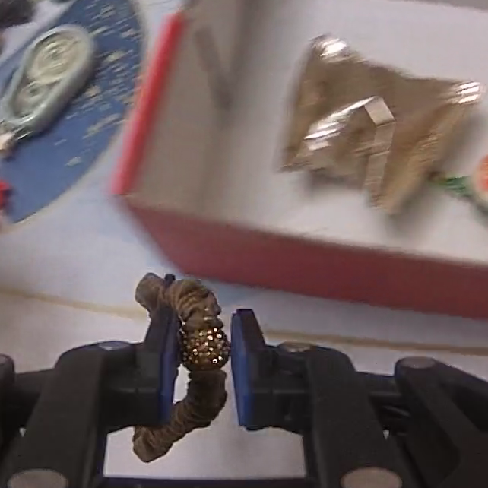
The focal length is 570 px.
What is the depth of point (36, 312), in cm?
31.1
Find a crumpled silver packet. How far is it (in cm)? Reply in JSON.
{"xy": [372, 128], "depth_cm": 27.2}
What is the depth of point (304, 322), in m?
0.284
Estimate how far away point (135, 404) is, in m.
0.091
